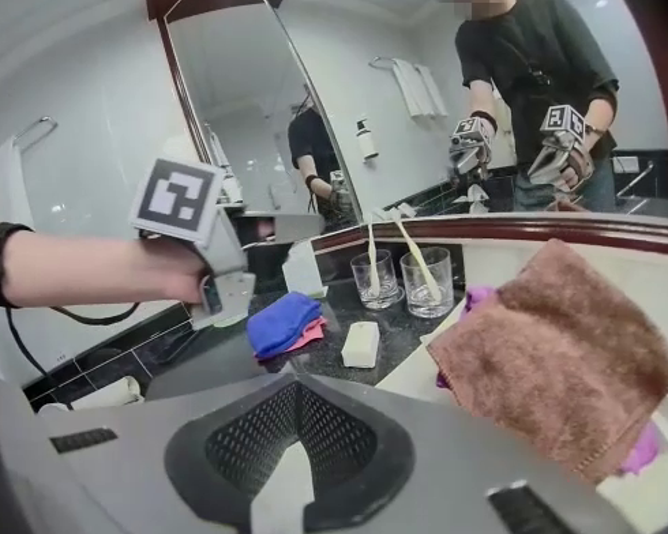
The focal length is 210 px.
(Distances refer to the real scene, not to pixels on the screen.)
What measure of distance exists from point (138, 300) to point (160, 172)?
123 mm

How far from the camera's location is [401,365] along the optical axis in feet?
0.83

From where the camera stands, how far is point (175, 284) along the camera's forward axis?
0.513 feet

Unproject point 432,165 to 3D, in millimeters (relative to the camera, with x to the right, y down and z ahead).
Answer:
(616, -612, 1154)

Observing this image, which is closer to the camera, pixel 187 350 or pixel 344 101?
pixel 187 350

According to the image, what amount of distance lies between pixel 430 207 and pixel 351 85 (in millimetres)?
778

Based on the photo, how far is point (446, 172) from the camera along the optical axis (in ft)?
4.12

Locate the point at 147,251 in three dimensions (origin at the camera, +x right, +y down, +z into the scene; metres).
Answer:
(-0.161, -0.015, 0.135)

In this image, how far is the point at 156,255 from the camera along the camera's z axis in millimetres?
139

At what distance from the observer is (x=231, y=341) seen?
425 mm

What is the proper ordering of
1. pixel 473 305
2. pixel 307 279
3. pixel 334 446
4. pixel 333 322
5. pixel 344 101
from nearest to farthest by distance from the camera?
pixel 334 446 < pixel 473 305 < pixel 333 322 < pixel 307 279 < pixel 344 101

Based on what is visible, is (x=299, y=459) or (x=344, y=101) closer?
(x=299, y=459)

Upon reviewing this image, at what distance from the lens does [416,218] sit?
36.4 centimetres

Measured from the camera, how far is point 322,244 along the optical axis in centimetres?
52.9

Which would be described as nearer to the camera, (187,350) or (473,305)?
(473,305)

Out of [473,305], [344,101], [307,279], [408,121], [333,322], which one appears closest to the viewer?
[473,305]

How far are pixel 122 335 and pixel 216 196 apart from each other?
68.1 cm

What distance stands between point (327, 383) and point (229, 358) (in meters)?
0.36

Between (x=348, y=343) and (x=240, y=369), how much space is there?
8.17 inches

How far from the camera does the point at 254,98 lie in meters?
1.43

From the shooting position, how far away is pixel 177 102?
1.416 ft

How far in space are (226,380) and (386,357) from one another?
0.27 metres

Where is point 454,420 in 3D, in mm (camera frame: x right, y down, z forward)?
(48, 57, 63)
